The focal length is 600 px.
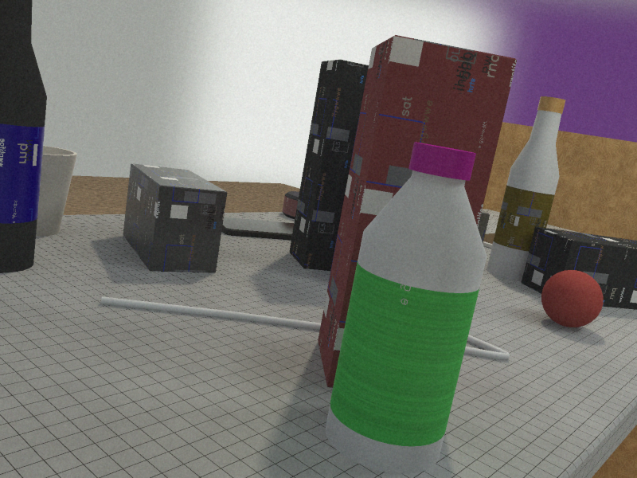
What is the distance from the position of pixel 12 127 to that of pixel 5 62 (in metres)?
0.05

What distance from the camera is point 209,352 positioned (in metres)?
0.39

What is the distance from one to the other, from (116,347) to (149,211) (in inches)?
7.87

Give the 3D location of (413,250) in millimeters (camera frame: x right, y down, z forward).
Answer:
(43, 5, 272)

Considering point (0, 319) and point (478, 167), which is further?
point (0, 319)

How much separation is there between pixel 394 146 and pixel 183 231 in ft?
0.87

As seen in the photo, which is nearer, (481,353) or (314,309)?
(481,353)

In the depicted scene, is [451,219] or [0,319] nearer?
[451,219]

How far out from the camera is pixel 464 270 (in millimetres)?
275

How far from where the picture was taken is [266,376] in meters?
0.37

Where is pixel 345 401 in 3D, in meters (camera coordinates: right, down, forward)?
(0.014, 0.081, 0.298)

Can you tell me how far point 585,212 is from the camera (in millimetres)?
1393

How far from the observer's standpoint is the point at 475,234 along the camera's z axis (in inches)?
11.20

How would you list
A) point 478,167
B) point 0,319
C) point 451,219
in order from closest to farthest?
point 451,219, point 478,167, point 0,319

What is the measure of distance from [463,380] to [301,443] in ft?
0.53

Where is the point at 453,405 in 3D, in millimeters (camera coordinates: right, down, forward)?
(85, 105, 377)

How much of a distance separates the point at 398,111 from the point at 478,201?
0.235 ft

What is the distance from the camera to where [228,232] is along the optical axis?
0.73 meters

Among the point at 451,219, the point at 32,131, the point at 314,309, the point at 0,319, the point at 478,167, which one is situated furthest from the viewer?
the point at 314,309

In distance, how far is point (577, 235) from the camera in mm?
730

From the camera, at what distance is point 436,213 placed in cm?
27.7

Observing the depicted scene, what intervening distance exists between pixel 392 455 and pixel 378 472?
0.43 inches

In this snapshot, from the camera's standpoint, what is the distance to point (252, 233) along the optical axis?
2.441 feet
